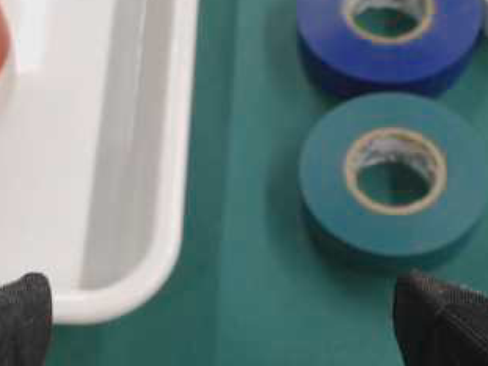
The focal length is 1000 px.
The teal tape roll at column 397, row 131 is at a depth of 38 cm.
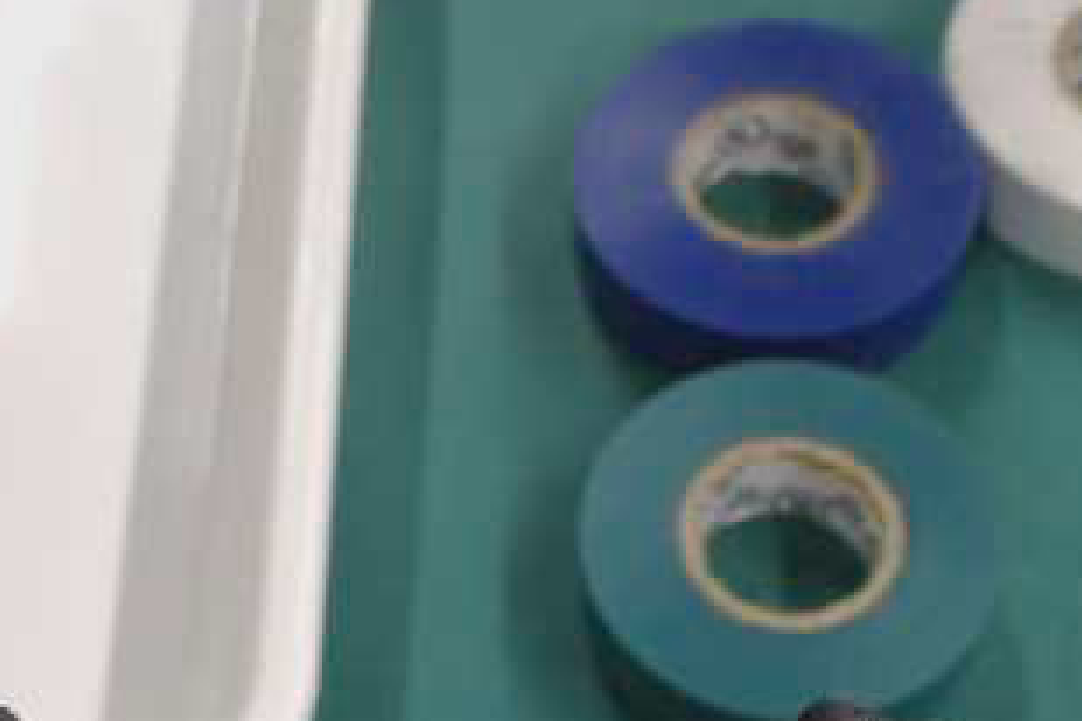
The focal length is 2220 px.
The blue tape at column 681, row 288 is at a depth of 40 cm.
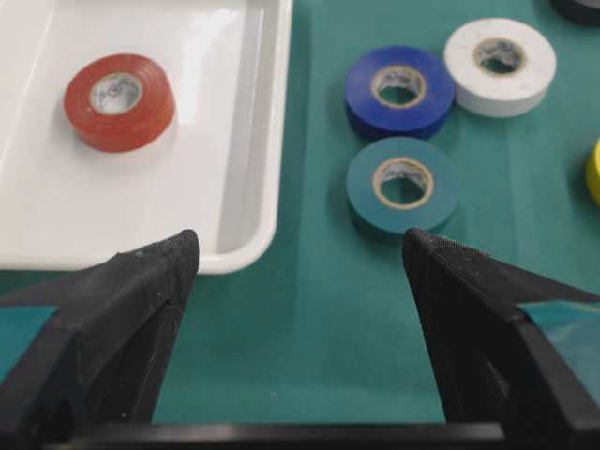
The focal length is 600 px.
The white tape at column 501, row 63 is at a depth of 44 cm.
